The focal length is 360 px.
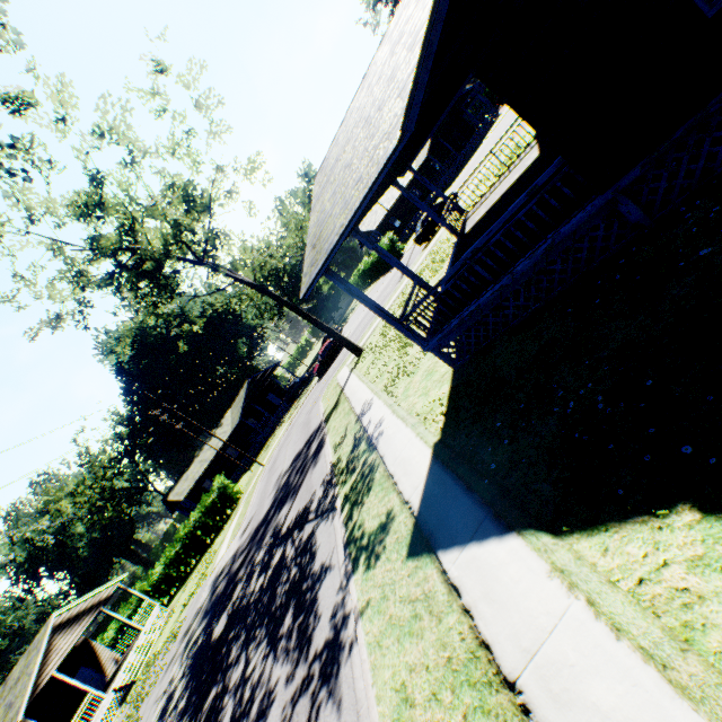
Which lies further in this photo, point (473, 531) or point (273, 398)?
point (273, 398)

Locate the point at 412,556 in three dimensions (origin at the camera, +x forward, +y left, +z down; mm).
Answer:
(6371, -906, 3454)

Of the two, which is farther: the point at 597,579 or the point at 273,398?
the point at 273,398

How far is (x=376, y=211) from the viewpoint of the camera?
52969 mm

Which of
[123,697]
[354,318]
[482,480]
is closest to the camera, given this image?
[482,480]

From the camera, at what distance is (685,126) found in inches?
211

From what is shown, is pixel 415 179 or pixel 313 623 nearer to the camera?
pixel 313 623

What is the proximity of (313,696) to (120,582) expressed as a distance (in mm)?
30996

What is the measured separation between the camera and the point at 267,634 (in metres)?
9.89

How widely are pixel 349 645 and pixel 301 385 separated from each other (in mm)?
40405

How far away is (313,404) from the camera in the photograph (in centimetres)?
3027

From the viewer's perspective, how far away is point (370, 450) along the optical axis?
11438mm

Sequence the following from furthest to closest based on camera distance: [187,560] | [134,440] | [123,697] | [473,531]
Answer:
[134,440], [187,560], [123,697], [473,531]

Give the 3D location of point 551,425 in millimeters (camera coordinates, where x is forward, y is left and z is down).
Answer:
(5574, -2935, 1002)

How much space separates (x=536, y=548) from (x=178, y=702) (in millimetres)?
15625

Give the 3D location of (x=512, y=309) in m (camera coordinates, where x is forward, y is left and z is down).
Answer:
(9.12, -3.84, -1.30)

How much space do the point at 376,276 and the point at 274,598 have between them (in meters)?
51.8

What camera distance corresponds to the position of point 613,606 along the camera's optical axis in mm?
3363

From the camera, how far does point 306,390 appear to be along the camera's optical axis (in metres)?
42.8

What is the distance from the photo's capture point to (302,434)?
83.3 ft

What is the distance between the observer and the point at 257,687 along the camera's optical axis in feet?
28.0

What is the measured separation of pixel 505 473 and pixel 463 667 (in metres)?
2.62

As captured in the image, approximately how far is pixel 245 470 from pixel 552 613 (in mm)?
48713
